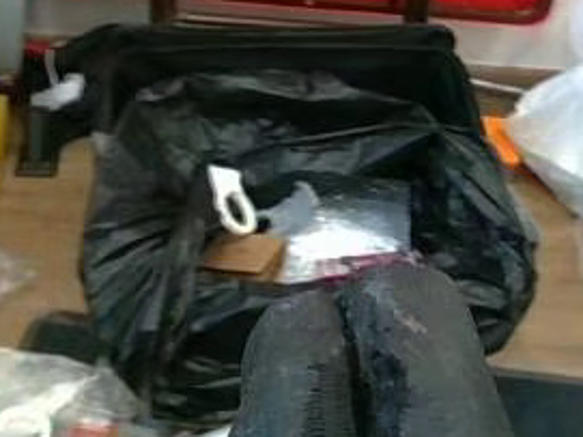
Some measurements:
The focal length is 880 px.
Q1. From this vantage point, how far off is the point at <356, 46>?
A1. 44.7 inches

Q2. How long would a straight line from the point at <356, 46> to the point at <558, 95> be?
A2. 16.9 inches

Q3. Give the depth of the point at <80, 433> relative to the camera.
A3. 39.7 inches

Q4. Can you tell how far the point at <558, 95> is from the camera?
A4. 54.7 inches

